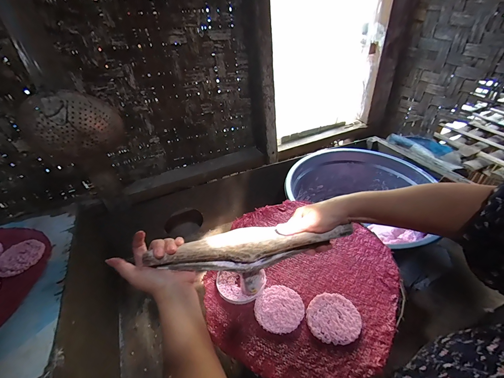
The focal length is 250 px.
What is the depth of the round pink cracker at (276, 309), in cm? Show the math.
Edges: (253, 309), (304, 309)
Physical span ≈ 8.4 cm
Span in the image = 304 - 253 = 51 px
Distance = focal length * physical span / span in the image = 250 * 8.4 / 51 = 41.2 cm
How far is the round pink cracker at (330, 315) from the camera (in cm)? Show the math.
Edges: (306, 319), (361, 319)
Physical span ≈ 8.6 cm
Span in the image = 361 - 306 = 55 px
Distance = focal length * physical span / span in the image = 250 * 8.6 / 55 = 39.1 cm
